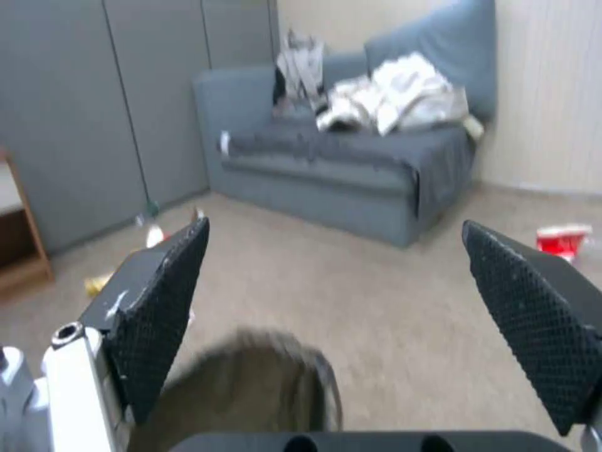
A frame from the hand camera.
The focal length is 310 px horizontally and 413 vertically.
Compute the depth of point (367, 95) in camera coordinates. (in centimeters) around 140.3cm
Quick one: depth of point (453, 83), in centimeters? around 140.4cm
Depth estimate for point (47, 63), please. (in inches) around 54.0in
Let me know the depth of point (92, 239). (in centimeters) around 161.5cm
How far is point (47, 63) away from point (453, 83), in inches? around 72.6in
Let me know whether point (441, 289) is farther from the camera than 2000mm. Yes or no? no
